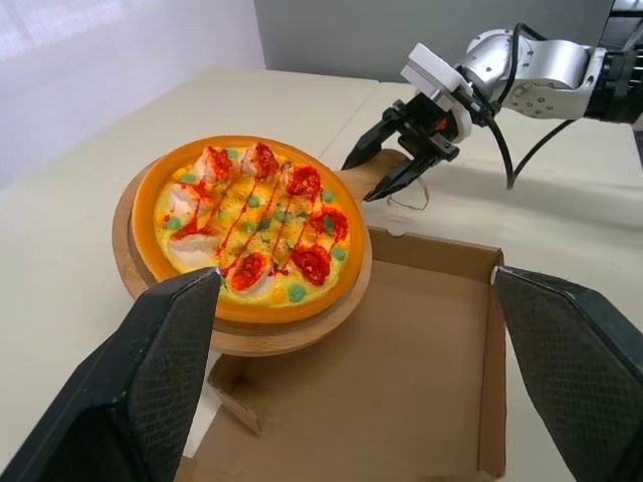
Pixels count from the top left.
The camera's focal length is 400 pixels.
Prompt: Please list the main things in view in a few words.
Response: Pizza, wooden board, cardboard box, robot arm, gripper fingers, table

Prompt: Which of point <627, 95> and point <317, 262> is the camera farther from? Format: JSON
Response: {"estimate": "point <627, 95>"}

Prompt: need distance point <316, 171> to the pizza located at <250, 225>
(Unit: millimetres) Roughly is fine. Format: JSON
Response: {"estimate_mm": 77}

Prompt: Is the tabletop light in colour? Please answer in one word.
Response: Yes

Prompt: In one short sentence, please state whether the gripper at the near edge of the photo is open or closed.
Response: The gripper is open.

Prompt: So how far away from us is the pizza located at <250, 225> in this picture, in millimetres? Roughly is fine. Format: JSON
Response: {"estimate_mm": 286}

